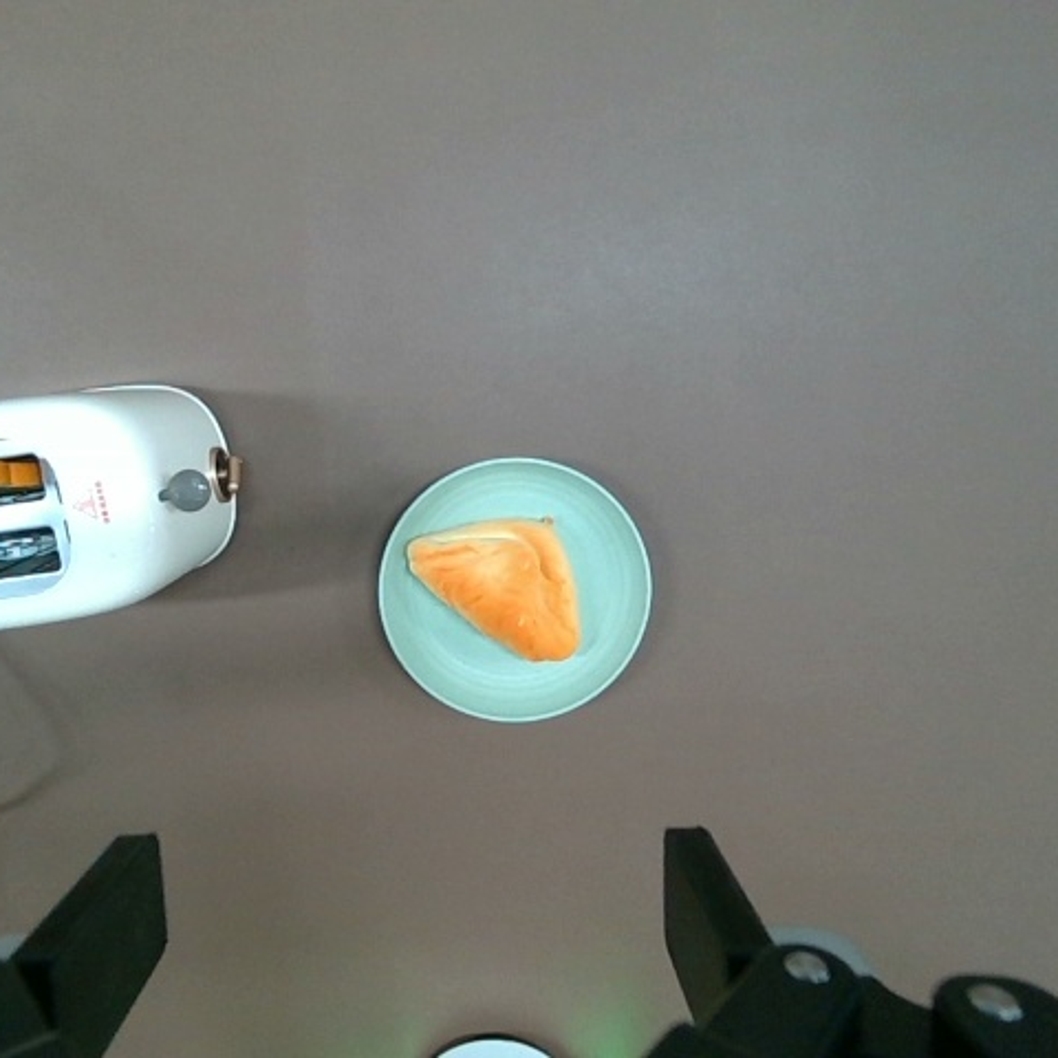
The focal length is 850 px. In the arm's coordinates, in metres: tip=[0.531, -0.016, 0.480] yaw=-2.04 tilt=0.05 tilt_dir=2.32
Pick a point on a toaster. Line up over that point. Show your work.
Toaster: pixel (122, 541)
Spot straight below the gripper: (476, 487)
Offset right in the image ≈ -0.196 m
Offset up in the image ≈ -0.006 m
Image right, in the arm's axes = (cos(yaw), sin(yaw)) = (cos(-2.04), sin(-2.04)) = (-0.452, -0.892)
Image up, in the arm's axes = (-sin(yaw), cos(yaw)) = (0.892, -0.452)
Move = offset right * image right + offset up * image up = -0.196 * (-0.452, -0.892) + (-0.006) * (0.892, -0.452) = (0.083, 0.178) m
Goal = tip + move = (0.531, -0.016) + (0.083, 0.178) = (0.614, 0.162) m
Distance to move = sqrt(0.083^2 + 0.178^2) = 0.196 m
Lined up to begin with (within 0.02 m)? 0.196 >= 0.02, so no
